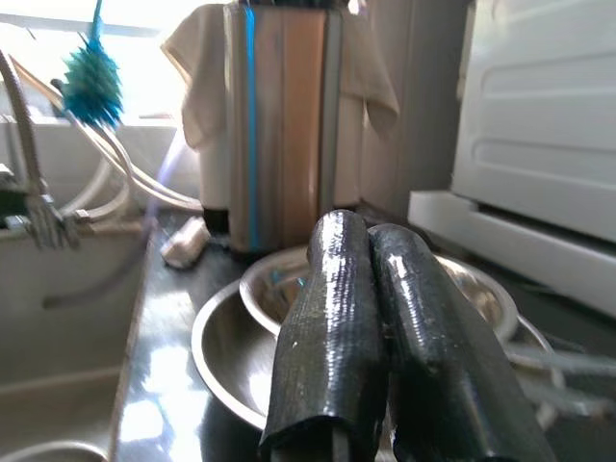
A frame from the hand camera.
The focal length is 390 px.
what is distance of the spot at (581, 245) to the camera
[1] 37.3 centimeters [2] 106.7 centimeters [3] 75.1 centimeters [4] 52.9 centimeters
[1] 37.3 centimeters
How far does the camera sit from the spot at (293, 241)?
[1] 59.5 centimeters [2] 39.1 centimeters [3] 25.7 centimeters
[2] 39.1 centimeters
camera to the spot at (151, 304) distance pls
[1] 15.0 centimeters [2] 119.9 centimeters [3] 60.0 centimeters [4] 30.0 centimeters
[4] 30.0 centimeters
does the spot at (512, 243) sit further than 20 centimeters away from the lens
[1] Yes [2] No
[1] Yes
